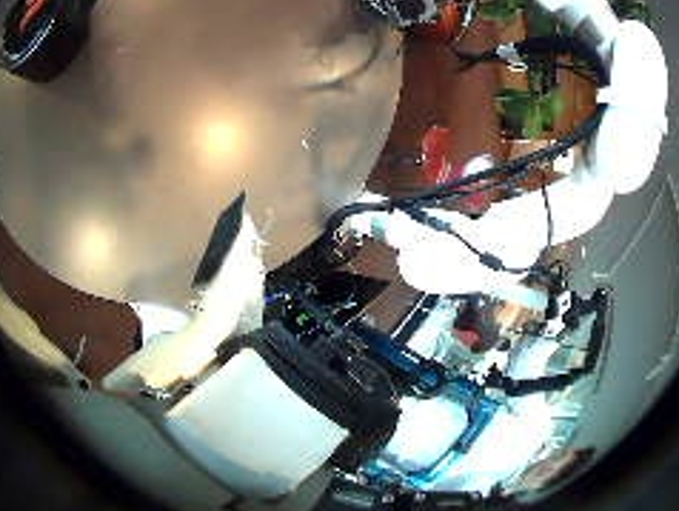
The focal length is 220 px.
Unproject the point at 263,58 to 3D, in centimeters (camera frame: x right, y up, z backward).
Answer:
(-11.4, 25.4, -20.0)

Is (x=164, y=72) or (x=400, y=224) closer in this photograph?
(x=164, y=72)

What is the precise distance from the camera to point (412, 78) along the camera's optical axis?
4.386 ft

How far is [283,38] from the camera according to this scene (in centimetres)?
19.6

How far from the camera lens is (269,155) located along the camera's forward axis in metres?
0.287

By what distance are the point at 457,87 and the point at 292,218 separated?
2.975 m

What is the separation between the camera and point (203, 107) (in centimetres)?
19.6

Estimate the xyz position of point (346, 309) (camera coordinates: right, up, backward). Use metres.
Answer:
(0.014, -0.111, -0.465)

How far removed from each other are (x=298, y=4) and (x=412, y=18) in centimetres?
19.6

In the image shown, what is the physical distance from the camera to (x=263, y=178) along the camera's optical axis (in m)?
0.300

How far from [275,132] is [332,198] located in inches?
6.69

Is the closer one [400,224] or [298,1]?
[298,1]

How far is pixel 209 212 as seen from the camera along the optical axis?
27.4cm

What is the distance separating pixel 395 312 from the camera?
3119 mm

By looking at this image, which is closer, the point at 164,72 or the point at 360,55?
the point at 164,72

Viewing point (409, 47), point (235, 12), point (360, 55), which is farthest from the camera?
point (409, 47)

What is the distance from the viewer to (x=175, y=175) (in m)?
0.221

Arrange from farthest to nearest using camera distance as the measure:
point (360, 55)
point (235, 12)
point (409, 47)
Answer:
point (409, 47), point (360, 55), point (235, 12)

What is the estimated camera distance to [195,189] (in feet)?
0.810

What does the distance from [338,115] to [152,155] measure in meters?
0.301

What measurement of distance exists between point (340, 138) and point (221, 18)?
0.282 meters

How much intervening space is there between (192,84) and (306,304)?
38.3cm

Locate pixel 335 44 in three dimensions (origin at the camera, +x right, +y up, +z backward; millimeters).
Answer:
(-12, 347, -244)
